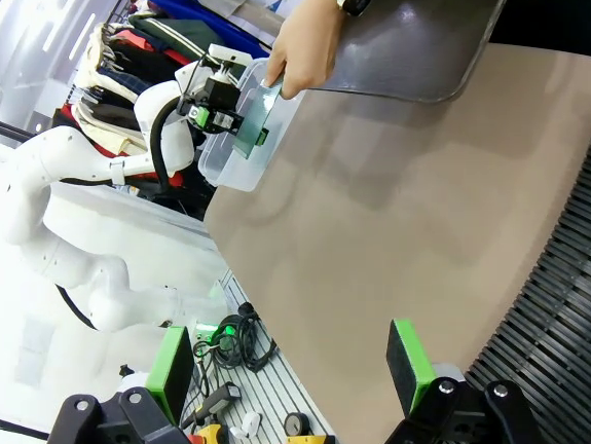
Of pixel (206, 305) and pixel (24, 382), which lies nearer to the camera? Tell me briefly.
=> Between pixel (24, 382) and pixel (206, 305), the nearer to the camera turns out to be pixel (206, 305).
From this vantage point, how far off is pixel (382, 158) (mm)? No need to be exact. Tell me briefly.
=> Pixel (382, 158) is at a depth of 577 millimetres.
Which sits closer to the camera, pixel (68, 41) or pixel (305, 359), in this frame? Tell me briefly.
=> In the comparison between pixel (68, 41) and pixel (305, 359), the closer to the camera is pixel (305, 359).
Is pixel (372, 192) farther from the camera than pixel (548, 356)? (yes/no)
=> Yes
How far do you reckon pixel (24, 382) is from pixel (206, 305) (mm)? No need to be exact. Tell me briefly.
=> Going straight from pixel (24, 382) to pixel (206, 305) covers 1337 millimetres.
